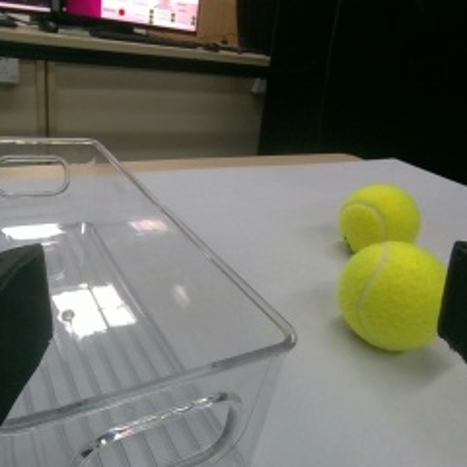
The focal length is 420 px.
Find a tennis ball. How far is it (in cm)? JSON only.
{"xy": [392, 277], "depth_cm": 23.7}
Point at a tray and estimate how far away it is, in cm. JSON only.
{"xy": [146, 394], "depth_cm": 12.3}
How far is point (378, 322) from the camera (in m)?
0.239
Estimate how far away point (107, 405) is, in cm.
11.5
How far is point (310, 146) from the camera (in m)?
1.469
